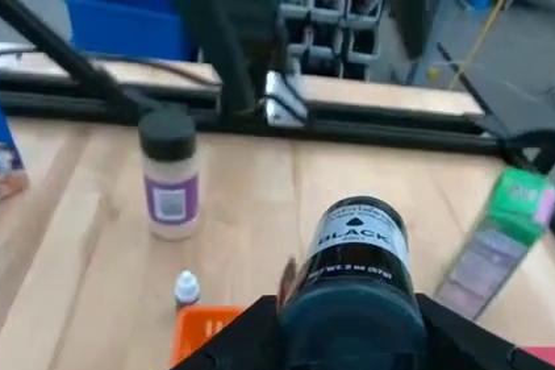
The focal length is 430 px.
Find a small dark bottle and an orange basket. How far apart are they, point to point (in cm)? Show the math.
Small dark bottle: pixel (355, 336), depth: about 8.9 cm
Orange basket: pixel (204, 320), depth: about 29.2 cm
Gap across the image: about 8.5 cm
Depth gap = 29.2 - 8.9 = 20.3 cm
Straight-line distance = sqrt(gap across the image^2 + depth gap^2) = sqrt(8.5^2 + 20.3^2) = 22.0 cm
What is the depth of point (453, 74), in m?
2.82
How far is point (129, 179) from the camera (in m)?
0.45
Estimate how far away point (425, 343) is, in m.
0.09
